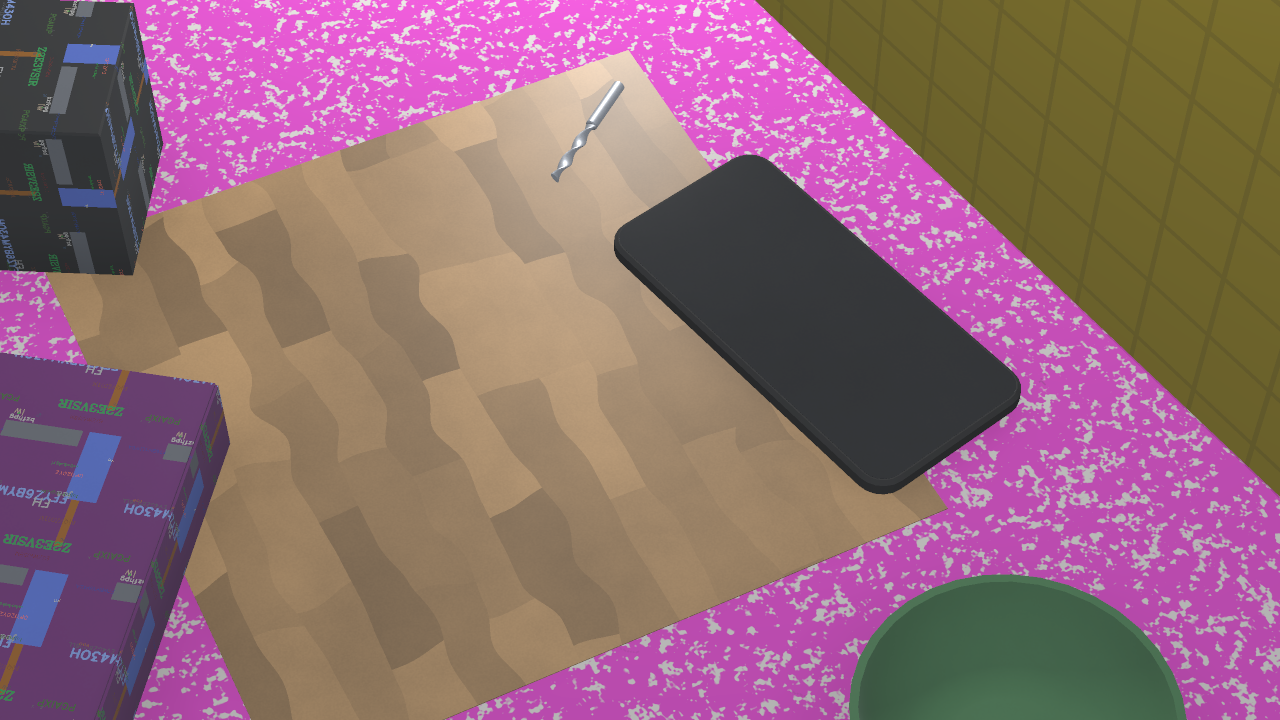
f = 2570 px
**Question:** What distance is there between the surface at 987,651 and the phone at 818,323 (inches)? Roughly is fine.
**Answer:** 6 inches

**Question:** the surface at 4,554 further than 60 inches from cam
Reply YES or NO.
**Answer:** NO

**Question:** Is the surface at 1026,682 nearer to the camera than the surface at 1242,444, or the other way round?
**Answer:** the surface at 1026,682

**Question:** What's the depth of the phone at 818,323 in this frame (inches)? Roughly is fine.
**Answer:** 38 inches

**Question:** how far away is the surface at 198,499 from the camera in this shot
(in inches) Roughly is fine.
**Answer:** 36 inches

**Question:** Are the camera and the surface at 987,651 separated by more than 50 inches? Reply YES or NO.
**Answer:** NO

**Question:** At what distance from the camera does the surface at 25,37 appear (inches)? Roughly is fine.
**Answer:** 38 inches

